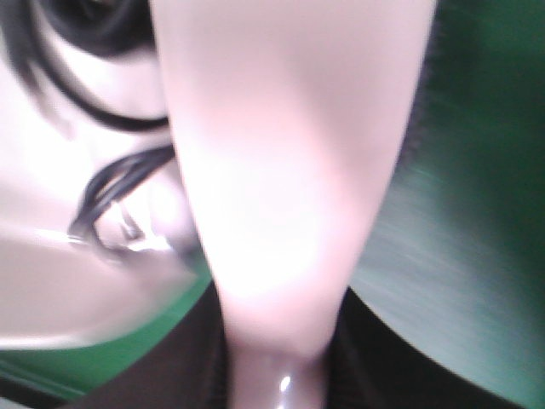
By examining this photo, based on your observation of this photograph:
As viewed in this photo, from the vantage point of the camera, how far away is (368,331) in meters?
0.082

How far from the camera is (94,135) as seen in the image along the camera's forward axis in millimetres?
165

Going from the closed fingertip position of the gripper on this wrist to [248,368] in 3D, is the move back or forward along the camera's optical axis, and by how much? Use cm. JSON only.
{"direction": "back", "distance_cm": 3.0}

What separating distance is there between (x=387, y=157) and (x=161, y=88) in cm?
9.5

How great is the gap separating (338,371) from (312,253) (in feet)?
0.075

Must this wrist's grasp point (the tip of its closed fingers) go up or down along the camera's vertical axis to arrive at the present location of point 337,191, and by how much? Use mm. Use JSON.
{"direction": "up", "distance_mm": 30}

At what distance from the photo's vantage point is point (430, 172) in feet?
0.414

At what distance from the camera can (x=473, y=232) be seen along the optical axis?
0.138 m

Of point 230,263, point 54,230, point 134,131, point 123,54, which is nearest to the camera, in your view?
point 230,263

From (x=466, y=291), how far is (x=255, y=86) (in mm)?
110

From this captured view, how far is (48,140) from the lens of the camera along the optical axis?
171mm

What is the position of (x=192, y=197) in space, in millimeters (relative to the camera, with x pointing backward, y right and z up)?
(-86, -17, -1)

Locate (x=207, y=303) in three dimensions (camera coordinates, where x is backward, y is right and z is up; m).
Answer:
(-0.094, -0.015, -0.025)

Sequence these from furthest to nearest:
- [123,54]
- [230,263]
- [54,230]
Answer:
[54,230], [123,54], [230,263]

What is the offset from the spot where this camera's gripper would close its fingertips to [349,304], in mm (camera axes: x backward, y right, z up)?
(28, 16, 5)

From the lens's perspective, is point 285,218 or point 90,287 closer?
point 285,218

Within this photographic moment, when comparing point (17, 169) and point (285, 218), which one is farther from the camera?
point (17, 169)

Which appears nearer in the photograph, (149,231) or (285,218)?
(285,218)

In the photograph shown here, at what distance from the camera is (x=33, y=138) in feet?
0.561

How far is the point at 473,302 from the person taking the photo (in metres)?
0.145

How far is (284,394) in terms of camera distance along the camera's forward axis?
89 millimetres

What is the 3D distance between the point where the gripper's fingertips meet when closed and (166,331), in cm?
7.8

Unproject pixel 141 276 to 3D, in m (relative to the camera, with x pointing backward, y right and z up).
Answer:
(-0.179, -0.056, -0.036)

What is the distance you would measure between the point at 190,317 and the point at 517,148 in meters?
0.098

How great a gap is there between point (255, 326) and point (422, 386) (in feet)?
0.116

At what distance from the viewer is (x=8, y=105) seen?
5.94 inches
